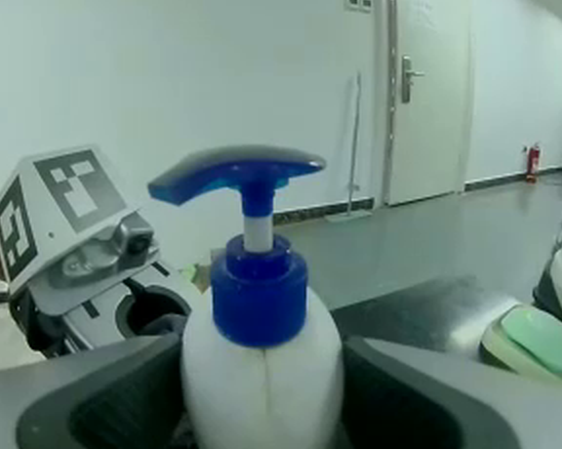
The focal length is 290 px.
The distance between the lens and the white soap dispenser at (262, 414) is 0.07 m.
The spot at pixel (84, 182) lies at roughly 0.17 m from the camera.
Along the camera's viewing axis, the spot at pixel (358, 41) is 1.68 m out.
